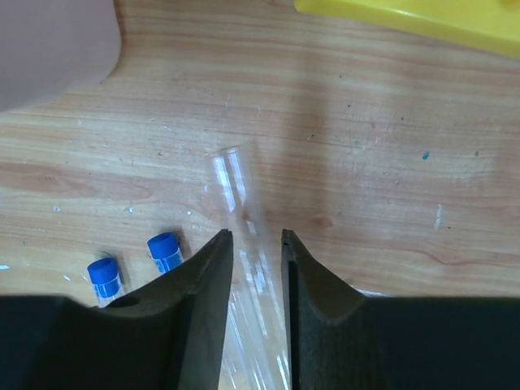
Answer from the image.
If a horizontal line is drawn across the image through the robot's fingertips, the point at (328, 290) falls below it.
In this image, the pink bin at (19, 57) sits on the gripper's left.
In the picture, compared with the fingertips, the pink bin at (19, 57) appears higher.
